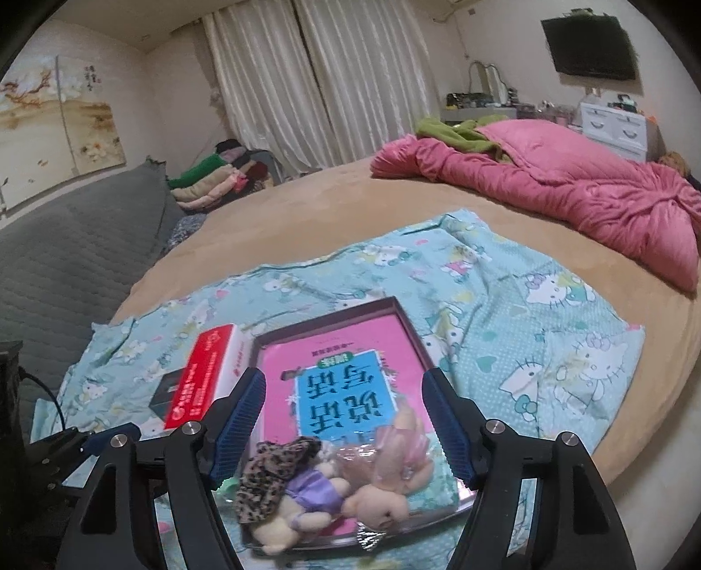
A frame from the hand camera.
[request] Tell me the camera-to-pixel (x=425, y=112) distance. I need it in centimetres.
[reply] around 260 cm
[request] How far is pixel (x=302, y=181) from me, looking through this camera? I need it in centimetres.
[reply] around 156 cm
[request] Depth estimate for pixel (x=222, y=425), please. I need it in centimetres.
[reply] around 8 cm
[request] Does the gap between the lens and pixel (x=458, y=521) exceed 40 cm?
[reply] nope
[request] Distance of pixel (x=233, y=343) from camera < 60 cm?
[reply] yep
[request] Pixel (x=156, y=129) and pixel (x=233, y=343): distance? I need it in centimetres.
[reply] around 277 cm
